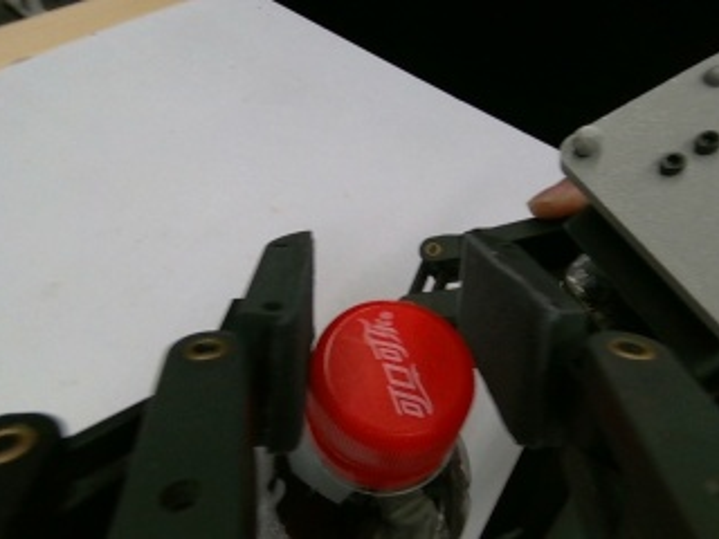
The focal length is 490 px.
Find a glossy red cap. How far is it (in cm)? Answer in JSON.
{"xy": [389, 391], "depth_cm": 8.8}
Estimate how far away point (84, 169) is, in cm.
34.9
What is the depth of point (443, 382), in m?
0.09
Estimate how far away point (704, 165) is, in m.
0.09
